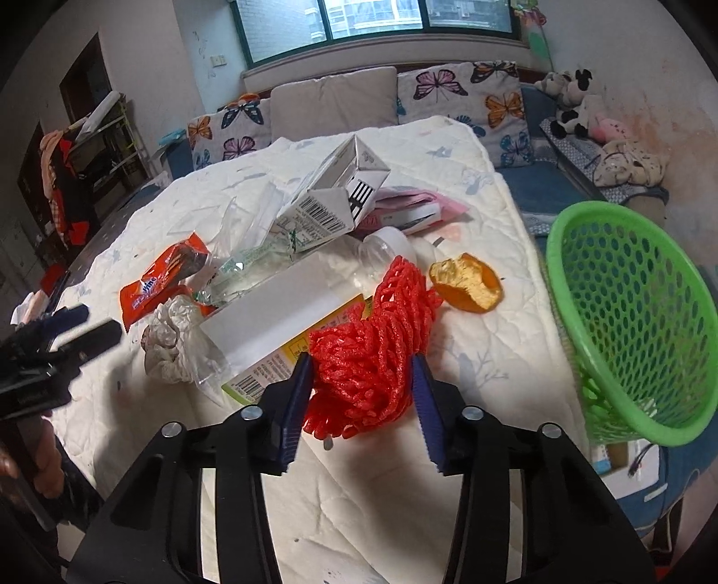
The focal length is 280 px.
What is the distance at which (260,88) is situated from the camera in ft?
5.075

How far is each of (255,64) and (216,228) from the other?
2.073 m

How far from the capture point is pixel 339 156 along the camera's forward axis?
0.559 feet

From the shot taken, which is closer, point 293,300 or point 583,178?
point 293,300

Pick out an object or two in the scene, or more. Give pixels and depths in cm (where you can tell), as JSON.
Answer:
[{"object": "crumpled white tissue", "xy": [168, 332], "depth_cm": 15.8}, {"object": "red foam net", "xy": [373, 341]}, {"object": "quilted cloth", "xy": [485, 359], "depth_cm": 15.2}, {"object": "flat printed yellow-green package", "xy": [264, 378]}, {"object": "clear plastic bottle", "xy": [286, 310]}, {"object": "boxy milk carton", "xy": [332, 198], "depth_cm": 16.7}]

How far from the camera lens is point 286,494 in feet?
0.383

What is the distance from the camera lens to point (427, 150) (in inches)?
14.78

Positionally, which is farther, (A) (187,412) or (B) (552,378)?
(A) (187,412)

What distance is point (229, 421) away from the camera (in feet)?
0.227

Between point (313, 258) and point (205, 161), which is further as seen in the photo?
point (205, 161)

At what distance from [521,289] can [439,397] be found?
0.136 metres

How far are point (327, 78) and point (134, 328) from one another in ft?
3.820

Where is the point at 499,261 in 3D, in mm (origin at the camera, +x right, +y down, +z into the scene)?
(110, -23, 200)

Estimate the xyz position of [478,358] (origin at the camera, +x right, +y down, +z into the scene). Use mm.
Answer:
(71, 41, 153)

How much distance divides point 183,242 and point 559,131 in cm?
133.4

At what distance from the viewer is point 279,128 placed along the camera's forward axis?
1.055 metres

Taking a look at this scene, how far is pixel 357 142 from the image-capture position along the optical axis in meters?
0.176

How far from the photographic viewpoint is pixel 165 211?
1.453ft
